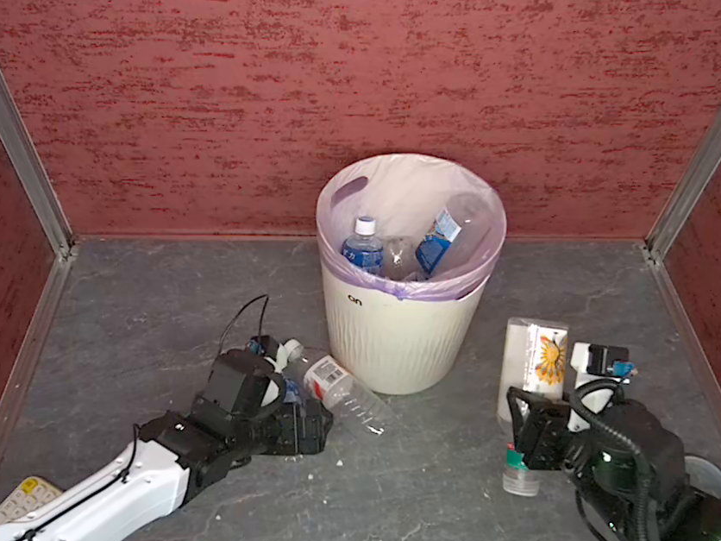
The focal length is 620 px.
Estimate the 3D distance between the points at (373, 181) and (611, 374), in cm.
47.7
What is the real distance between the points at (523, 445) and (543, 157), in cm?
62.6
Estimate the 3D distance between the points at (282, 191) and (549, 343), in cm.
63.1
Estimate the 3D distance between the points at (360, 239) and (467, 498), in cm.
42.3
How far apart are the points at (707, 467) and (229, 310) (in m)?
0.809
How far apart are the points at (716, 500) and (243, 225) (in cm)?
93.7
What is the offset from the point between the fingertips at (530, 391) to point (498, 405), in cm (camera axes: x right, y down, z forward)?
-3.3, 2.0, 2.0
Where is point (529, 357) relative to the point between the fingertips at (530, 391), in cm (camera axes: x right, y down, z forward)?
-0.8, -4.2, -2.2
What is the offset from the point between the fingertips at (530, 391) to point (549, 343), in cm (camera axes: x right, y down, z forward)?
1.5, -5.8, -2.2
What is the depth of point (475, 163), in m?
1.114
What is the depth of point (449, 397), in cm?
102.0
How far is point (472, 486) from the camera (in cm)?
92.5
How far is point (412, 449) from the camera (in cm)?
96.2
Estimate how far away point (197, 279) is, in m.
1.182
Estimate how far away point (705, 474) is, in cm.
94.2
